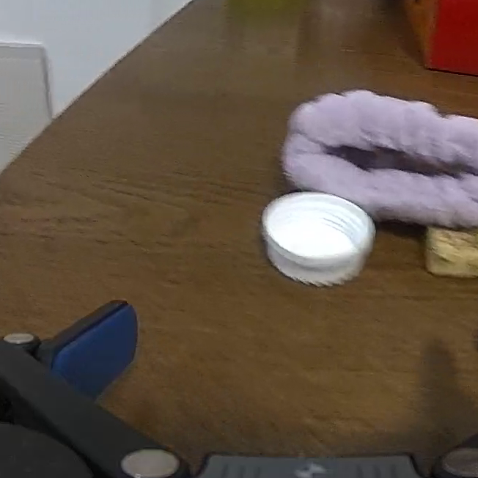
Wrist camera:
1. How much is the width of the white screw cap?
around 4.3 cm
